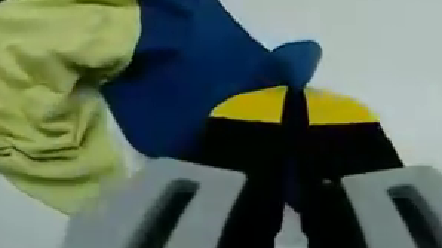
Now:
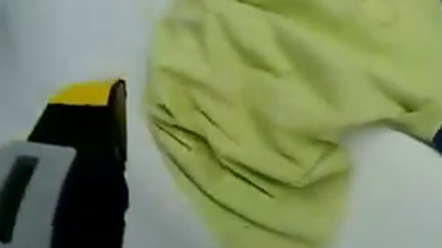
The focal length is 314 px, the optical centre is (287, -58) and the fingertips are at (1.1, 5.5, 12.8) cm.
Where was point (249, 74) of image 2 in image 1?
[18, 94]
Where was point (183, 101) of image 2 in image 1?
out of view
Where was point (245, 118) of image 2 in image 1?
[27, 122]
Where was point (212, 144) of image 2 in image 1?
[20, 148]
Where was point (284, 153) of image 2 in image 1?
[54, 132]
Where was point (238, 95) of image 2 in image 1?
[19, 110]
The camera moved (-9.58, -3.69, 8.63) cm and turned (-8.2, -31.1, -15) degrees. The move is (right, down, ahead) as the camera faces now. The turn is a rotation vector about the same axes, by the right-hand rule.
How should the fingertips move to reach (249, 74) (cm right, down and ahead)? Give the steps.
In image 1: (18, 94)
Lens distortion: too large to triangulate
Estimated depth: about 19.3 cm
Right of the camera: about -2.5 cm
Down from the camera: about 8.7 cm
Offset = (right, down, depth) - fingertips = (-2.5, 8.7, 19.3) - (1.1, 5.5, 12.8) = (-3.6, 3.2, 6.5) cm
If I closed now, would that point be between the fingertips? no
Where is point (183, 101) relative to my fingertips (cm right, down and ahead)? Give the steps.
In image 1: out of view, so can't triangulate
Estimated depth: about 18.5 cm
Right of the camera: about -7.1 cm
Down from the camera: about 10.8 cm
Offset = (right, down, depth) - fingertips = (-7.1, 10.8, 18.5) - (1.1, 5.5, 12.8) = (-8.2, 5.3, 5.7) cm
If I closed now, would that point be between the fingertips? no
